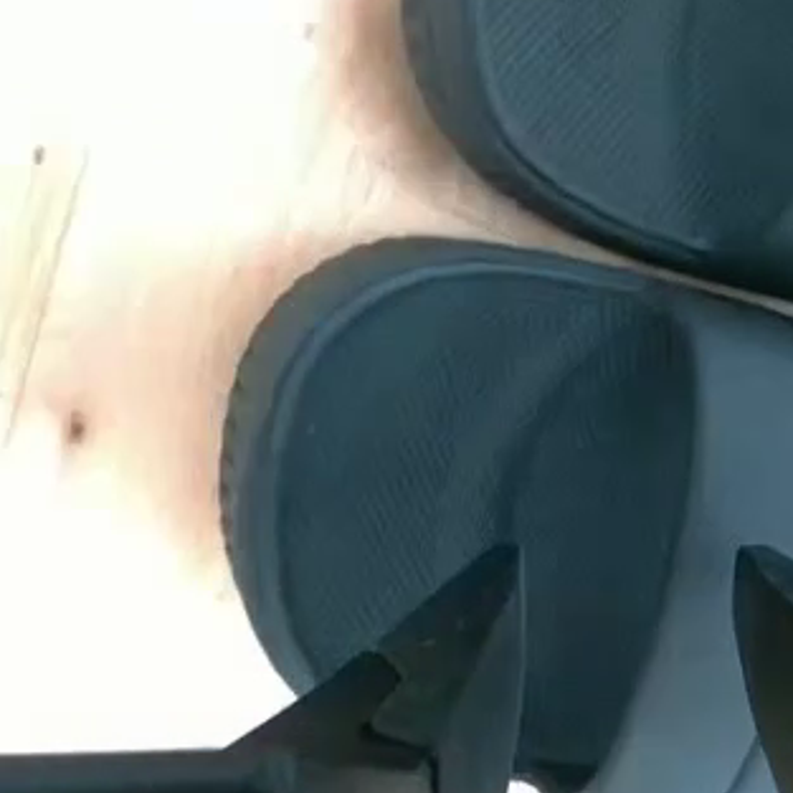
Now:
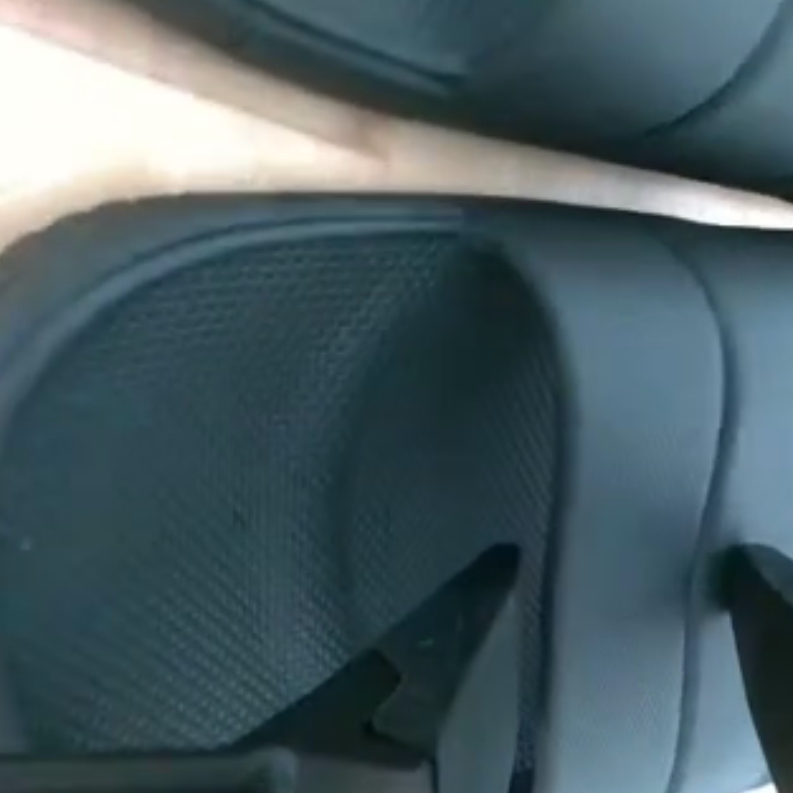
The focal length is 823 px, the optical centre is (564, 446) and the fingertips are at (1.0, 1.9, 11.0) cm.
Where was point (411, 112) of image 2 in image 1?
[660, 263]
